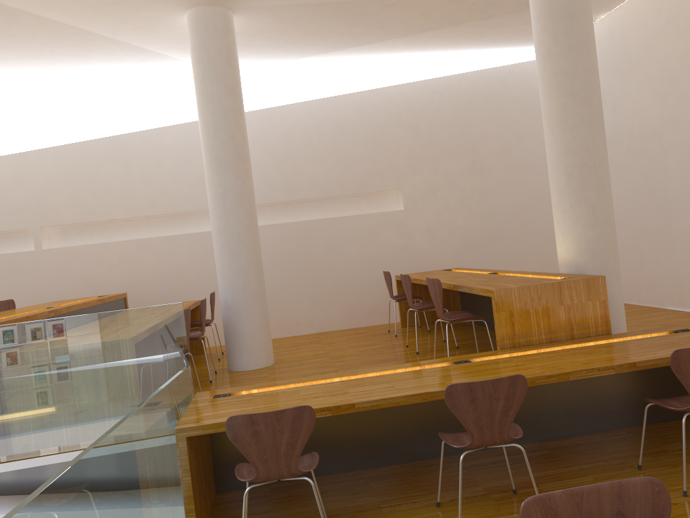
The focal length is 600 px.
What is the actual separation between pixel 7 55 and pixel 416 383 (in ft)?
17.9

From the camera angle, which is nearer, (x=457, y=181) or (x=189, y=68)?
(x=189, y=68)

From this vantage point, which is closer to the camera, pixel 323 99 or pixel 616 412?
pixel 616 412

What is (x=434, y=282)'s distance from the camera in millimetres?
4303

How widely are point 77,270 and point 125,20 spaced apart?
2.97 m

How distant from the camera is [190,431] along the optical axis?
2814mm

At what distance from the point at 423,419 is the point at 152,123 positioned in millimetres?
5215

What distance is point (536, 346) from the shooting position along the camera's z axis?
12.3 feet

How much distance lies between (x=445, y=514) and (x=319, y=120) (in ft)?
17.5

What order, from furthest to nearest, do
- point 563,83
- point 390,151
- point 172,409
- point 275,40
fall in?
point 390,151 > point 275,40 > point 563,83 > point 172,409

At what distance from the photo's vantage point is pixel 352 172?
7367mm

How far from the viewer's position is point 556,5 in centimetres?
431

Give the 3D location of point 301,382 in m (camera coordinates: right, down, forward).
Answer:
(-0.25, 0.72, 3.49)

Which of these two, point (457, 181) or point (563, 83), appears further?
point (457, 181)

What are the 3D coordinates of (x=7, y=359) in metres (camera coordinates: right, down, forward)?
(-1.91, 0.57, 3.37)

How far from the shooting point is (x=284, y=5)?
17.9 ft

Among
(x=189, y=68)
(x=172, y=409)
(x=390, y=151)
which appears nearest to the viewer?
(x=172, y=409)

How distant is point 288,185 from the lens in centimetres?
728

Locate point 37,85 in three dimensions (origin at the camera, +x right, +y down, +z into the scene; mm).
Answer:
(-3529, -1983, 6855)

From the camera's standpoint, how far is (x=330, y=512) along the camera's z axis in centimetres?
311

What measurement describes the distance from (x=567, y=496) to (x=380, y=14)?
5313 mm

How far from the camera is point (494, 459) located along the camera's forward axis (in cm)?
356

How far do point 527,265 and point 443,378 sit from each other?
484 centimetres
